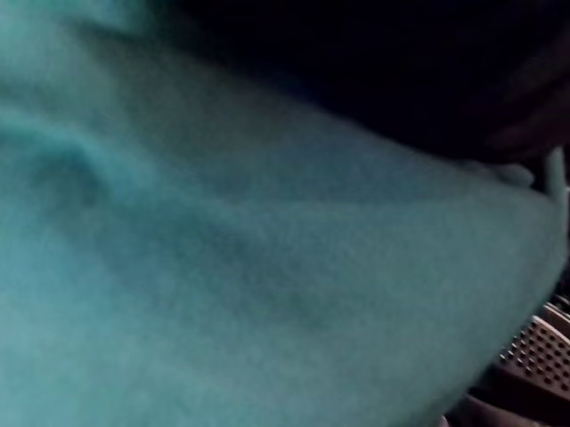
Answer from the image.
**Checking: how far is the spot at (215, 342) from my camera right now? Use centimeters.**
Roughly 4.2 cm.

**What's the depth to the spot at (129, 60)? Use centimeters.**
4.4 cm or so.

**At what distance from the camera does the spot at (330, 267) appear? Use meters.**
Around 0.046 m.

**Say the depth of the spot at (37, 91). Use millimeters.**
It's 41 mm away.

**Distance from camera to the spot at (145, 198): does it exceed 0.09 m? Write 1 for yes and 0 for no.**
0

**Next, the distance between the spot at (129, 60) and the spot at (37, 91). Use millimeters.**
About 15 mm, straight-line.

